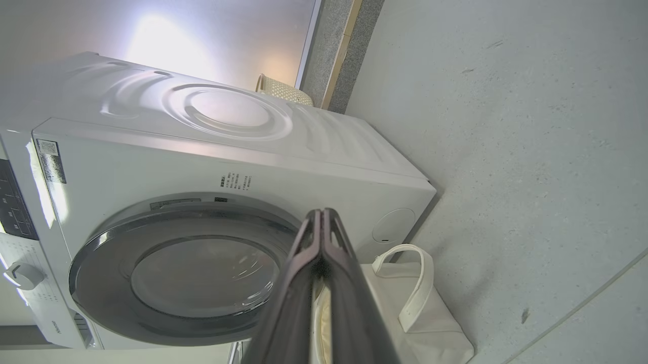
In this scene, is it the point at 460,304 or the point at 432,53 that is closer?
the point at 460,304

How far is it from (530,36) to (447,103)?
0.21 metres

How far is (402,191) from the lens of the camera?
54.2 cm

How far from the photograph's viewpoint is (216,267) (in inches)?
23.00

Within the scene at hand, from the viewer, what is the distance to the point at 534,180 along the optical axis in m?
0.42

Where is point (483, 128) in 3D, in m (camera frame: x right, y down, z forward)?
(0.348, -0.113, 0.527)

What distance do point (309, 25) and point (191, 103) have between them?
0.93m

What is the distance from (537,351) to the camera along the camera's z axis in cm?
37.0

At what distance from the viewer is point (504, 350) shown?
41.5 centimetres

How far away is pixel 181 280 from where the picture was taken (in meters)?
0.58

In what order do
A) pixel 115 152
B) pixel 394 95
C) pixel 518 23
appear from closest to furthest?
pixel 115 152
pixel 518 23
pixel 394 95

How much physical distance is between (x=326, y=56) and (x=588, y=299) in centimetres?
112.9

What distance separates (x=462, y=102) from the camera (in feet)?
1.94

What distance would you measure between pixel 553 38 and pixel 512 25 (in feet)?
0.35

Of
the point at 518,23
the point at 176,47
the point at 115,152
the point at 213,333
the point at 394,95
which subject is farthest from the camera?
the point at 176,47

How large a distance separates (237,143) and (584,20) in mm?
623

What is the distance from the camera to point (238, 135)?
0.48 metres

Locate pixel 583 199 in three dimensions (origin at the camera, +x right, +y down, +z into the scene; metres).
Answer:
(0.390, 0.028, 0.352)

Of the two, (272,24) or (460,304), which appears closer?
(460,304)

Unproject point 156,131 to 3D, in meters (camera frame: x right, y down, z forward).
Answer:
(-0.263, -0.080, 0.396)

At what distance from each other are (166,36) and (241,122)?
879 mm

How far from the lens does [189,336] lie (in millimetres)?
616

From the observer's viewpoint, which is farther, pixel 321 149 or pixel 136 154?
pixel 321 149
